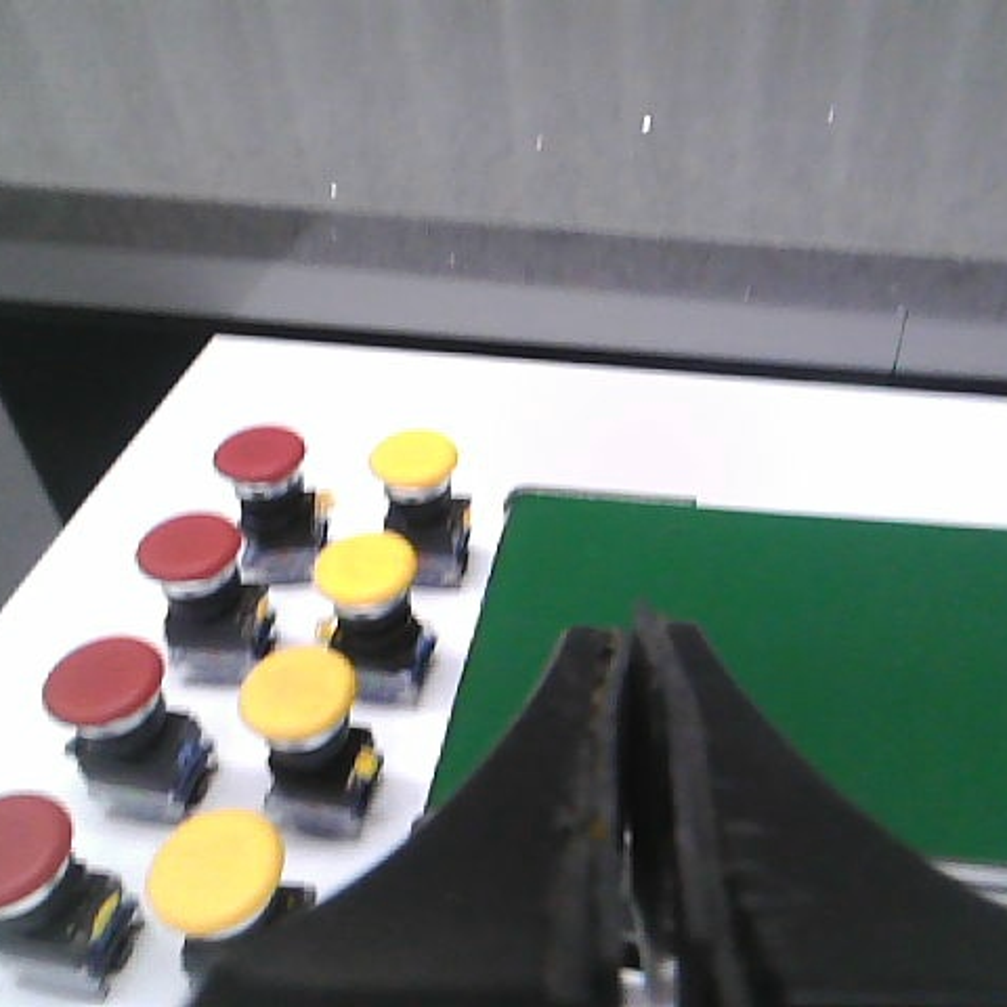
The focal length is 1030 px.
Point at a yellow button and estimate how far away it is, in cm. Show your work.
Location: (215, 875)
Edges: (176, 830), (259, 913)
Apparent size = sqrt((259 - 176)^2 + (913 - 830)^2) = 117 px
Physical size ≈ 3.7 cm
Distance from the camera = focal length * physical size / apparent size = 1030 * 3.7 / 117 = 32.6 cm
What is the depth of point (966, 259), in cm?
54.5
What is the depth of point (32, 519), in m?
0.823
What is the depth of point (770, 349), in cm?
60.7
